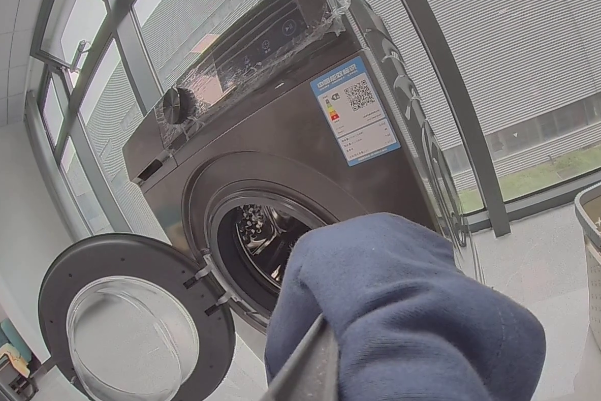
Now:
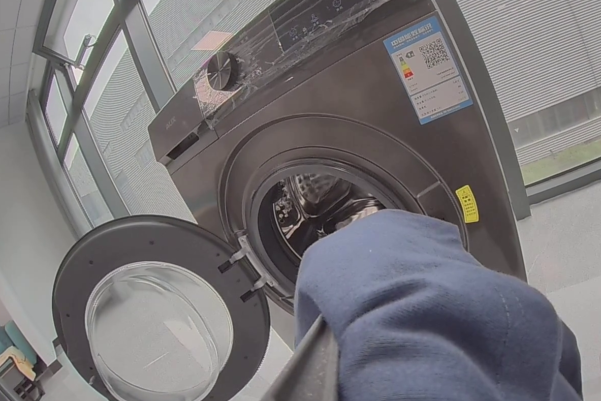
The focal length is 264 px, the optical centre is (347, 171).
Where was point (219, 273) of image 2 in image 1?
[184, 288]
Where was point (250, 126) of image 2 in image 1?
[202, 158]
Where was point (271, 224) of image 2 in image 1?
[233, 243]
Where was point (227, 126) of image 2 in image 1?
[184, 156]
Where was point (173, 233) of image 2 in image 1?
[142, 251]
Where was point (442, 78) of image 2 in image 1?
[368, 120]
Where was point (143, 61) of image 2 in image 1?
[134, 71]
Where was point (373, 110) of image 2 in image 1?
[304, 150]
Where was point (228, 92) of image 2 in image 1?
[181, 126]
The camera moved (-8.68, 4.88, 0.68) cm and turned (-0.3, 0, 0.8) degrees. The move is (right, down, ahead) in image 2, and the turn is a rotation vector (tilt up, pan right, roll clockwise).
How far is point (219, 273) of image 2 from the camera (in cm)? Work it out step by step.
Same point in image 1: (184, 288)
Lens distortion: too large to triangulate
Estimated depth ≈ 46.5 cm
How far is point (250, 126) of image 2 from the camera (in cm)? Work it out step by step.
Same point in image 1: (202, 158)
Lens distortion: too large to triangulate
Estimated depth ≈ 39.3 cm
